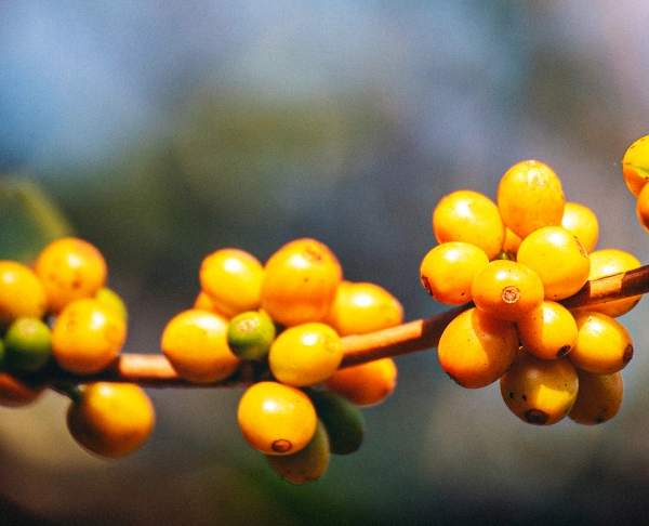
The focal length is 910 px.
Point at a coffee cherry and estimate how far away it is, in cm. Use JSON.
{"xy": [111, 419], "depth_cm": 16.1}
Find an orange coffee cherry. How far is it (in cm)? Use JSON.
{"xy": [301, 283], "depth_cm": 15.1}
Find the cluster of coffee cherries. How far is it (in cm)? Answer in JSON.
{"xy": [529, 299], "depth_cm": 12.7}
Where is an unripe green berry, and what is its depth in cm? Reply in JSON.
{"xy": [251, 334], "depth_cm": 14.9}
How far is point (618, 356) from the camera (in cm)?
13.3
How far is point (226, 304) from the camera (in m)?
0.159
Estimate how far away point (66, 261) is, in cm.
16.5
